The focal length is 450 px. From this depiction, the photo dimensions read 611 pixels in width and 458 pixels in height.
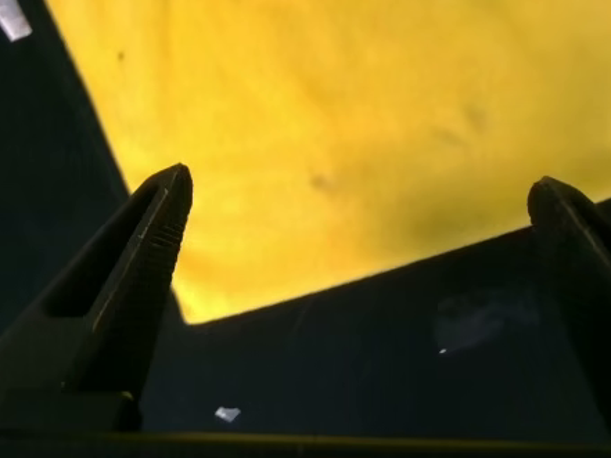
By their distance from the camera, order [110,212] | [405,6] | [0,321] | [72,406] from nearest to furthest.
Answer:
[72,406] < [405,6] < [110,212] < [0,321]

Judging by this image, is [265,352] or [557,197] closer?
[557,197]

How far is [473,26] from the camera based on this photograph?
20.6 centimetres

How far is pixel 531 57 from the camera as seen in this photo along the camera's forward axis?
20.6 centimetres

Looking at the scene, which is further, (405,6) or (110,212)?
(110,212)

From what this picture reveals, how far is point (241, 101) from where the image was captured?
0.23 meters

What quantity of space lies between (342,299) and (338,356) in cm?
3.9

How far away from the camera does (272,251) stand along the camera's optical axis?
0.26 m

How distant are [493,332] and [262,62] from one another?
0.20 m

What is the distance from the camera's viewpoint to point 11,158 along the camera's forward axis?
26.9cm

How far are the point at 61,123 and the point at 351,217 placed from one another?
0.17 m

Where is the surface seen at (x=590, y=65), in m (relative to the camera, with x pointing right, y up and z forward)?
(0.133, 0.076, 0.203)

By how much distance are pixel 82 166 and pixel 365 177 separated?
0.16 m

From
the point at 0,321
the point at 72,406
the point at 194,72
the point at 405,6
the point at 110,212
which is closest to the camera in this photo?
the point at 72,406

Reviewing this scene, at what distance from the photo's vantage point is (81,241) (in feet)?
0.91

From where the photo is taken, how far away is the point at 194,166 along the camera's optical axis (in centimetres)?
25.0

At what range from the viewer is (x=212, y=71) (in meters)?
0.23

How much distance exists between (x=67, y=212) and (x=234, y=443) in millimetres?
261

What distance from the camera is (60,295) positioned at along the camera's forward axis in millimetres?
81

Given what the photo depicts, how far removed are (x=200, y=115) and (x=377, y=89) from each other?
9.4 cm

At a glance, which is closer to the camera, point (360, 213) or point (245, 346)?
point (360, 213)

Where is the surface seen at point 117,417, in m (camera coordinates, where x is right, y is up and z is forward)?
(-0.026, -0.026, 0.062)

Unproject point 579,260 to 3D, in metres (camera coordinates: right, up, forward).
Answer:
(0.060, -0.007, 0.096)
